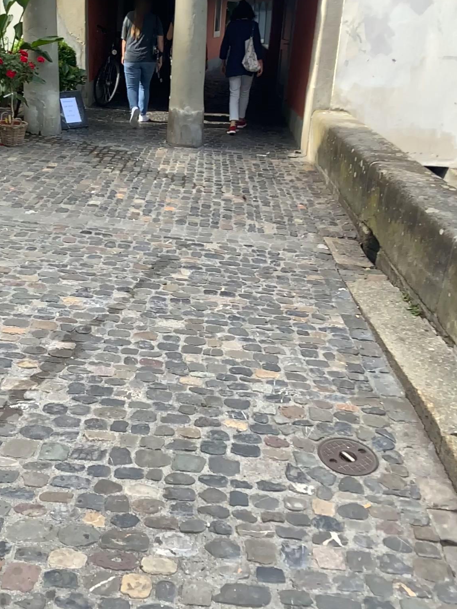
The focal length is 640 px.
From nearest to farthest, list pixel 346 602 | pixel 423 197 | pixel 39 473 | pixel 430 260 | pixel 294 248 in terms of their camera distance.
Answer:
pixel 346 602, pixel 39 473, pixel 430 260, pixel 423 197, pixel 294 248

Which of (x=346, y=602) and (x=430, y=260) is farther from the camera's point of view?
(x=430, y=260)

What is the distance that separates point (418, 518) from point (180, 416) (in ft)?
3.13

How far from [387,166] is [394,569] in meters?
3.53

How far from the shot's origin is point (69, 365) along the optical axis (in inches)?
111

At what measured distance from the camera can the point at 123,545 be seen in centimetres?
193

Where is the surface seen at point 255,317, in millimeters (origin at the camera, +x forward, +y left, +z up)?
(3534, -150, -71)

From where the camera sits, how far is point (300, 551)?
6.55 ft

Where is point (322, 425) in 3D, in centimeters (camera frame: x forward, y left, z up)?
(266, -38, -50)

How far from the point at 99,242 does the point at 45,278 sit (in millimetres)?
736

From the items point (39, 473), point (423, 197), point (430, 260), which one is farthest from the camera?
point (423, 197)

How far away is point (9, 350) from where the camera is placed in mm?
2885

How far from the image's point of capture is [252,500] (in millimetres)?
2182

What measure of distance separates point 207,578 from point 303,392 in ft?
3.80

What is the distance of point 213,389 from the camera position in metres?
2.80

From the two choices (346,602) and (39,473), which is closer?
(346,602)

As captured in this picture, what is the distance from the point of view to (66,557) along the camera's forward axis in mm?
1860

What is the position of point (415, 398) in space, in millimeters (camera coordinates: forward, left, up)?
(2929, -844, -425)

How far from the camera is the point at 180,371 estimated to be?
291 cm

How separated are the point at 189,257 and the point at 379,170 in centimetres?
170

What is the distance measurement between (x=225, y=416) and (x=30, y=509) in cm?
88

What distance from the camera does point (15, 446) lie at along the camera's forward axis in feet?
7.48

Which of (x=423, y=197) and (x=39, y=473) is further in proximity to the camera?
(x=423, y=197)
